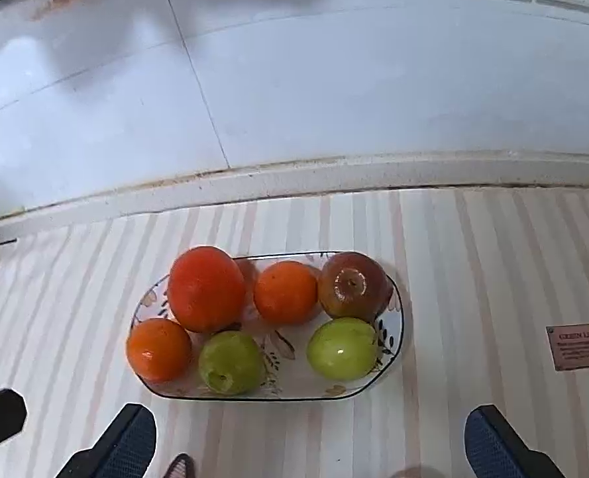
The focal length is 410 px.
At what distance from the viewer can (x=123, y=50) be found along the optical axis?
0.391m

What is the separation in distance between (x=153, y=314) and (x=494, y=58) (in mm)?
463

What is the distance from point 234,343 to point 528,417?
273mm

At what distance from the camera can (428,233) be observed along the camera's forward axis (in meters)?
0.455

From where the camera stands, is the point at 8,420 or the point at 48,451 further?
the point at 48,451

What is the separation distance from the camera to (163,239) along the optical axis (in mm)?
527

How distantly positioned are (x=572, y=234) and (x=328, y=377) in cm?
34.6

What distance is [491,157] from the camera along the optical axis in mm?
465

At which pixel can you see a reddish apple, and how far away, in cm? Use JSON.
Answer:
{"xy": [352, 285], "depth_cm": 34.8}

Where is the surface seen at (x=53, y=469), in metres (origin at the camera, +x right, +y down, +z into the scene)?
(-0.267, 0.239, 0.337)

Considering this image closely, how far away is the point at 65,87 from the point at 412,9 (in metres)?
0.396

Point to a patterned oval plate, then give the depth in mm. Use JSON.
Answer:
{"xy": [393, 339], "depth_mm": 350}

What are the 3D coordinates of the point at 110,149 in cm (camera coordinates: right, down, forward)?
(-24.2, -12.5, 49.9)

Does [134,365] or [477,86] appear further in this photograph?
[477,86]

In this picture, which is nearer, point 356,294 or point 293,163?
point 356,294

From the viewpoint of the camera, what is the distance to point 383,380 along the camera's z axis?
13.82 inches

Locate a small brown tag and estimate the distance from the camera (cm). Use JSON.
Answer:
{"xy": [580, 346], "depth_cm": 32.7}

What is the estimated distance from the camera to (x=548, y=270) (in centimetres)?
39.2

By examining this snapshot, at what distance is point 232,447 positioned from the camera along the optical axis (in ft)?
1.090

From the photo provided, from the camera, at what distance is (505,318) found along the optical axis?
1.202 feet
